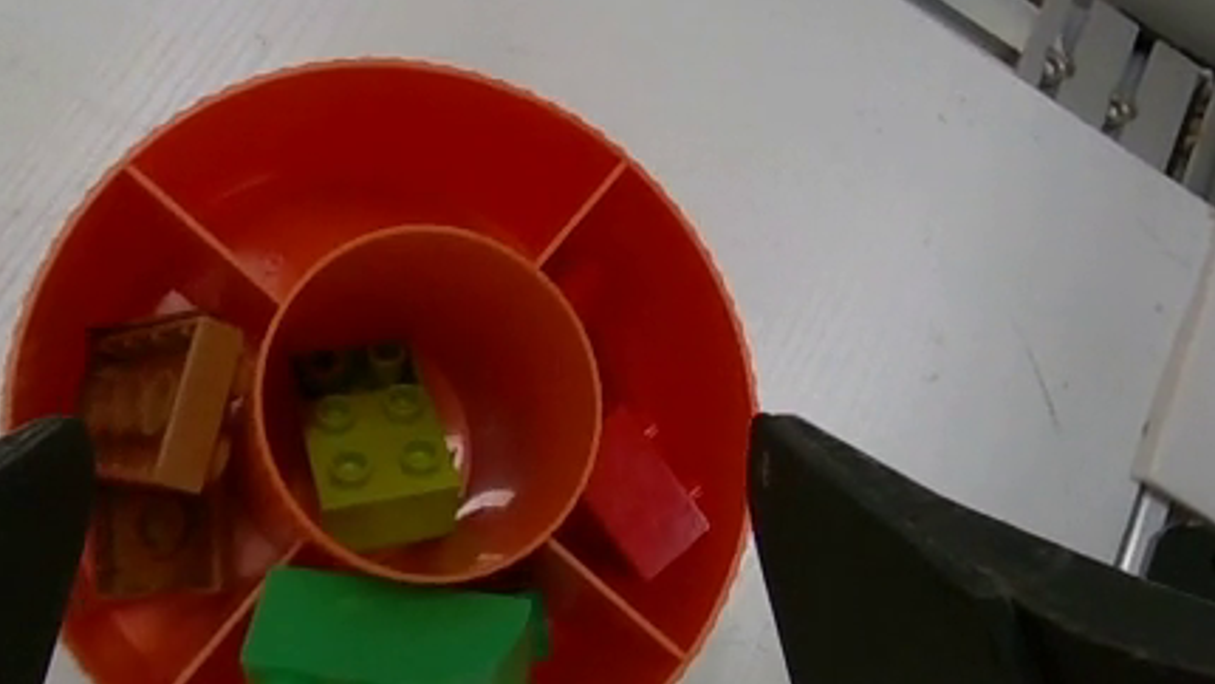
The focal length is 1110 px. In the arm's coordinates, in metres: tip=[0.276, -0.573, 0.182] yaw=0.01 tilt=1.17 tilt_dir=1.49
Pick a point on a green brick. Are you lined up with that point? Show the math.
Green brick: pixel (394, 676)
Where the gripper would land if lowered straight down: (334, 511)
Gap right in the picture ≈ 0.006 m
Gap up in the picture ≈ -0.032 m
Picture right, in the arm's axes = (cos(yaw), sin(yaw)) = (cos(0.01), sin(0.01)) = (1.000, 0.010)
Picture up, in the arm's axes = (-sin(yaw), cos(yaw)) = (-0.010, 1.000)
Move = gap right × picture right + gap up × picture up = 0.006 × (1.000, 0.010) + (-0.032) × (-0.010, 1.000) = (0.006, -0.032) m
Target = tip + move = (0.276, -0.573) + (0.006, -0.032) = (0.282, -0.605) m
Length of the move = √(0.006² + (-0.032)²) = 0.033 m
Lined up (within 0.02 m)? 0.033 ≥ 0.02, so no
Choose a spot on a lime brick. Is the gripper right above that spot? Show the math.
Lime brick: pixel (382, 453)
Where the gripper would land if lowered straight down: (334, 511)
Gap right in the picture ≈ 0.011 m
Gap up in the picture ≈ 0.014 m
Picture right, in the arm's axes = (cos(yaw), sin(yaw)) = (cos(0.01), sin(0.01)) = (1.000, 0.010)
Picture up, in the arm's axes = (-sin(yaw), cos(yaw)) = (-0.010, 1.000)
Move = gap right × picture right + gap up × picture up = 0.011 × (1.000, 0.010) + 0.014 × (-0.010, 1.000) = (0.011, 0.014) m
Target = tip + move = (0.276, -0.573) + (0.011, 0.014) = (0.287, -0.559) m
Length of the move = √(0.011² + 0.014²) = 0.018 m
Lined up (within 0.02 m)? 0.018 < 0.02, so yes
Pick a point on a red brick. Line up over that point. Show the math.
Red brick: pixel (642, 501)
Where the gripper would land if lowered straight down: (334, 511)
Gap right in the picture ≈ 0.060 m
Gap up in the picture ≈ 0.000 m
Picture right, in the arm's axes = (cos(yaw), sin(yaw)) = (cos(0.01), sin(0.01)) = (1.000, 0.010)
Picture up, in the arm's axes = (-sin(yaw), cos(yaw)) = (-0.010, 1.000)
Move = gap right × picture right + gap up × picture up = 0.060 × (1.000, 0.010) + 0.000 × (-0.010, 1.000) = (0.060, 0.001) m
Target = tip + move = (0.276, -0.573) + (0.060, 0.001) = (0.336, -0.572) m
Length of the move = √(0.060² + 0.001²) = 0.060 m
Lined up already (within 0.02 m)? 0.060 ≥ 0.02, so no
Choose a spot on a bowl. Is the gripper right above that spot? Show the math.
Bowl: pixel (394, 89)
Where the gripper would land if lowered straight down: (334, 511)
Gap right in the picture ≈ 0.007 m
Gap up in the picture ≈ 0.086 m
Picture right, in the arm's axes = (cos(yaw), sin(yaw)) = (cos(0.01), sin(0.01)) = (1.000, 0.010)
Picture up, in the arm's axes = (-sin(yaw), cos(yaw)) = (-0.010, 1.000)
Move = gap right × picture right + gap up × picture up = 0.007 × (1.000, 0.010) + 0.086 × (-0.010, 1.000) = (0.006, 0.086) m
Target = tip + move = (0.276, -0.573) + (0.006, 0.086) = (0.282, -0.487) m
Length of the move = √(0.006² + 0.086²) = 0.086 m
Lined up (within 0.02 m)? 0.086 ≥ 0.02, so no
